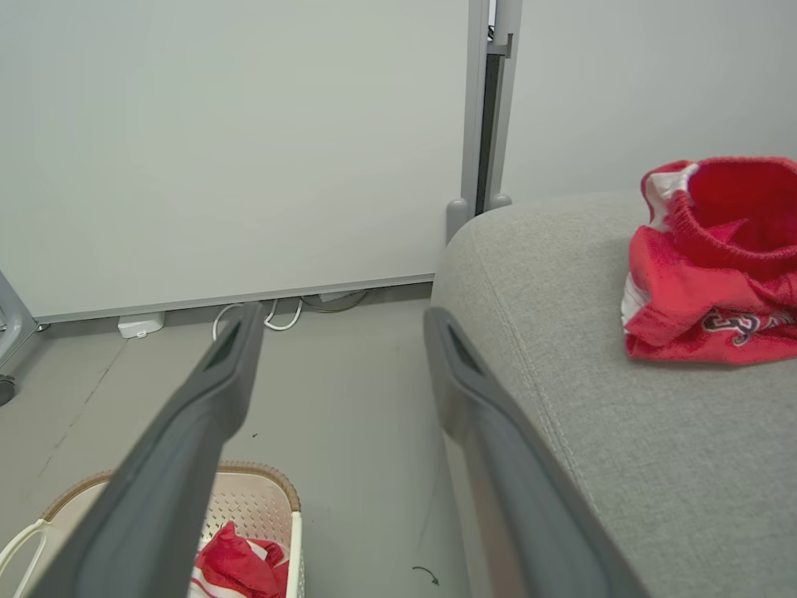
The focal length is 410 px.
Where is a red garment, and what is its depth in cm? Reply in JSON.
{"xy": [740, 266], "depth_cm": 23.2}
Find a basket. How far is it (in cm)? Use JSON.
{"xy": [259, 498], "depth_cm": 47.2}
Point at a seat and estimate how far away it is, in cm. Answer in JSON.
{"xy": [649, 449], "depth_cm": 21.6}
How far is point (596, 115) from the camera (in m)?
0.67
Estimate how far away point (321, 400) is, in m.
0.72
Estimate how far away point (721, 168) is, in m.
0.24
